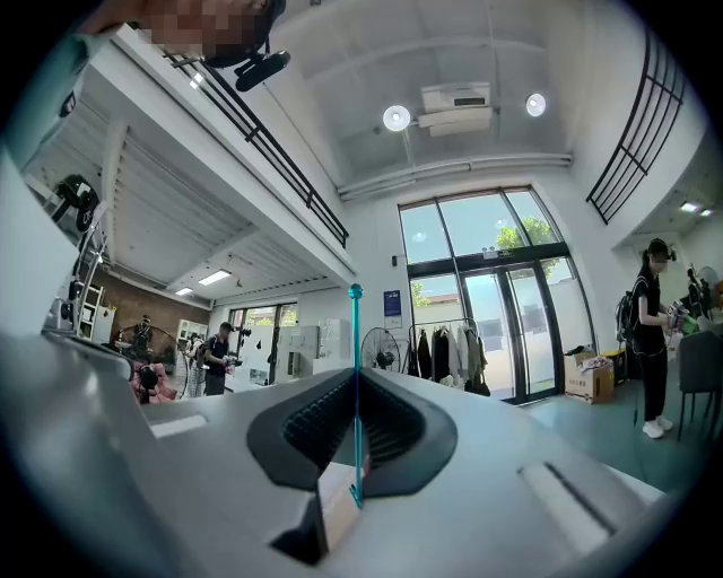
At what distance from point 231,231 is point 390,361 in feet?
9.04

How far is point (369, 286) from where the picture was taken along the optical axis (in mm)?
3084

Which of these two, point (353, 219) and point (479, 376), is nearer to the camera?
point (479, 376)

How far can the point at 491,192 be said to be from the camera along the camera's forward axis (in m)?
3.07

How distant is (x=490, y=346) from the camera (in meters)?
2.31

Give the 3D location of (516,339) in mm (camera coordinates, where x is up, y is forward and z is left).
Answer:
(-894, 2163, -2575)

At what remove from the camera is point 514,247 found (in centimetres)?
257.1

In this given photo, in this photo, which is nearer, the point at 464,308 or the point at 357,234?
the point at 464,308

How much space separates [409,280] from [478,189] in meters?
2.80

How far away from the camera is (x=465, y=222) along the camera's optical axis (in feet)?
10.16

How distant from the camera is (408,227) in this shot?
351.3 centimetres

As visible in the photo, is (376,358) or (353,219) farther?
(353,219)

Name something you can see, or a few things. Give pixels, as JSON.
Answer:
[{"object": "stick", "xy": [356, 383]}]

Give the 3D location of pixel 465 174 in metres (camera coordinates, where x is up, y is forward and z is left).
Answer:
(2.540, 3.105, -2.382)

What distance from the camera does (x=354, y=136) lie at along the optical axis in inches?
123.28

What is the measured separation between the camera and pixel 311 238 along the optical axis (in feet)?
7.10

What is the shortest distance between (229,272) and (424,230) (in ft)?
12.28

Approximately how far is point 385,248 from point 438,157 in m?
2.79
